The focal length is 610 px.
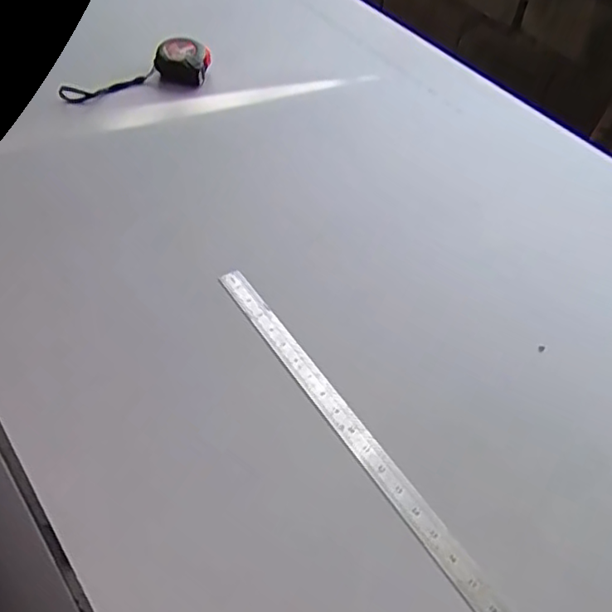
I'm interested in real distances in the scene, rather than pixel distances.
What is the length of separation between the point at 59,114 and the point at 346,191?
488 millimetres

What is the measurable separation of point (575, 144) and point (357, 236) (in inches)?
15.54

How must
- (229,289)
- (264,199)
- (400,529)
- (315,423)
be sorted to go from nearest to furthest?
(400,529)
(315,423)
(229,289)
(264,199)

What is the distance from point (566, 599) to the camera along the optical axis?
2.103 ft

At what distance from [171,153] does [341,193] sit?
0.29 metres

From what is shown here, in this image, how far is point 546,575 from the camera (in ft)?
2.14

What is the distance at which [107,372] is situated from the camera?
69.4 centimetres

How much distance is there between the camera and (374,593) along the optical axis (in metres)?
0.55

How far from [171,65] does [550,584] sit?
0.96 meters

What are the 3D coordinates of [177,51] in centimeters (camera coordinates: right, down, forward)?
(-22.3, -43.9, 106.0)

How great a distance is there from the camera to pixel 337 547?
1.876ft

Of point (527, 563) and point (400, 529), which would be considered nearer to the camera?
point (400, 529)

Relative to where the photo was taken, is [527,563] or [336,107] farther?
[336,107]

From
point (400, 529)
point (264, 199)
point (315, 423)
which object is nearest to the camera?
point (400, 529)

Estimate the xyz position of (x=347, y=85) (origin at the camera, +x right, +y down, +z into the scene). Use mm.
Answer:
(74, -388, 1080)

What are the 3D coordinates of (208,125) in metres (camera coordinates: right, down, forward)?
(-0.164, -0.303, 1.031)

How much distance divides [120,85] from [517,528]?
90.4cm

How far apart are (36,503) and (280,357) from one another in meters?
0.28

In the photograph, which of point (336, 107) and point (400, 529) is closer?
point (400, 529)

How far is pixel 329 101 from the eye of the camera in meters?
1.07

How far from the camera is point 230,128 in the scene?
3.367ft

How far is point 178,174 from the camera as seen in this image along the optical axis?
98.5cm

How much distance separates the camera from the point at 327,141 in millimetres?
1047
